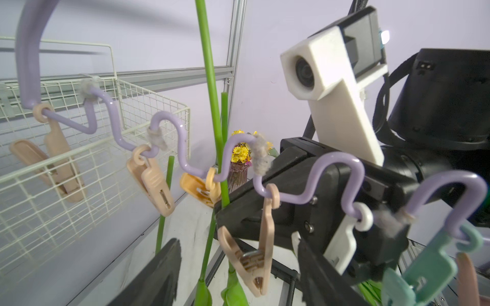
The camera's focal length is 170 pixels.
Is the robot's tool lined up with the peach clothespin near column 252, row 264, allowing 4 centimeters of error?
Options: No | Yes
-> Yes
